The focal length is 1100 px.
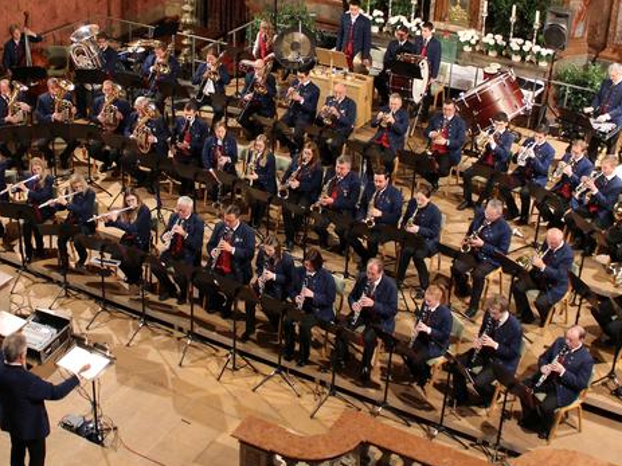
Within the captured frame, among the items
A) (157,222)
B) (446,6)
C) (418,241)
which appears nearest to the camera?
(418,241)

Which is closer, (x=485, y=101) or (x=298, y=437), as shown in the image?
(x=298, y=437)

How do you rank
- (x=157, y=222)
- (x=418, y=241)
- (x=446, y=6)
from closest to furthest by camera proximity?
(x=418, y=241)
(x=157, y=222)
(x=446, y=6)

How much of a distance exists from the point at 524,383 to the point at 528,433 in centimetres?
50

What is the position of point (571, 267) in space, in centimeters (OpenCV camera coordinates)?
(282, 38, 1185)

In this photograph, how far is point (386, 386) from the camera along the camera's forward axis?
1083 centimetres

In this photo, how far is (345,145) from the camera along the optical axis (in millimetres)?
14271

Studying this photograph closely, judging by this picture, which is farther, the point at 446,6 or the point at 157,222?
the point at 446,6

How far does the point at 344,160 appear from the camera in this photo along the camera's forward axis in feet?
40.6

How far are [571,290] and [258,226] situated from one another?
389 centimetres

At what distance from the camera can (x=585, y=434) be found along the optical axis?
34.8 ft

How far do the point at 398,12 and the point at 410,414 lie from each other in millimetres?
7908

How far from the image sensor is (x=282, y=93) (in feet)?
52.7

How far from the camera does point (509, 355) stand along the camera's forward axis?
1043 centimetres

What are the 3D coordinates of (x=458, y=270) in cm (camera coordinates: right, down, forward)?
(160, 41, 1192)

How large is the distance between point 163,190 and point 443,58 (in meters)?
4.62

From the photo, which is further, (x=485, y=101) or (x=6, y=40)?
(x=6, y=40)

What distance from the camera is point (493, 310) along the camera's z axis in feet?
33.4

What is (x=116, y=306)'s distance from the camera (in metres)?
12.6

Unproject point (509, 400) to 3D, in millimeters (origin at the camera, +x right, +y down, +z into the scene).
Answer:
(1982, 1675, 10951)

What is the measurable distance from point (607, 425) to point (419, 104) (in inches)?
229

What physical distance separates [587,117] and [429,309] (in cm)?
407

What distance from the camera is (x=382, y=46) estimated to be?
668 inches
